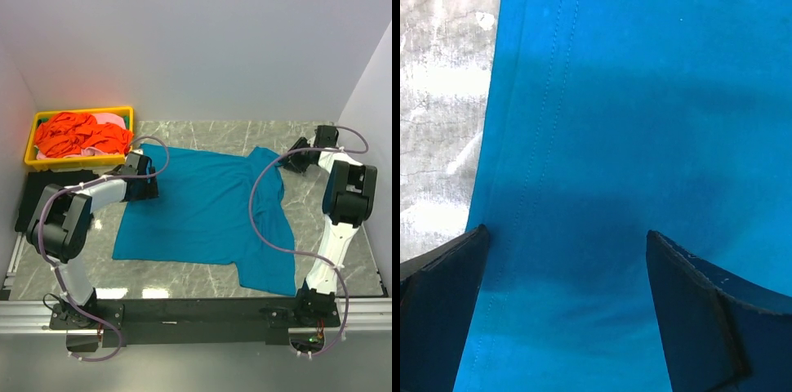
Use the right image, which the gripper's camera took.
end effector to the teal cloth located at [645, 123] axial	35 mm
